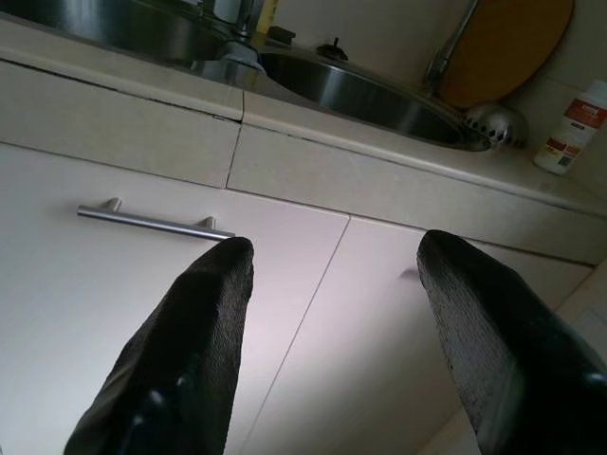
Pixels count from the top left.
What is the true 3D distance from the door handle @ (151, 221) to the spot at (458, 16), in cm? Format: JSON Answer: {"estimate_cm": 86.0}
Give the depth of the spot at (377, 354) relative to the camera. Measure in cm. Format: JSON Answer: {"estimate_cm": 61.8}
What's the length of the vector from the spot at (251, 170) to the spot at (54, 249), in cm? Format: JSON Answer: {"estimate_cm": 23.7}
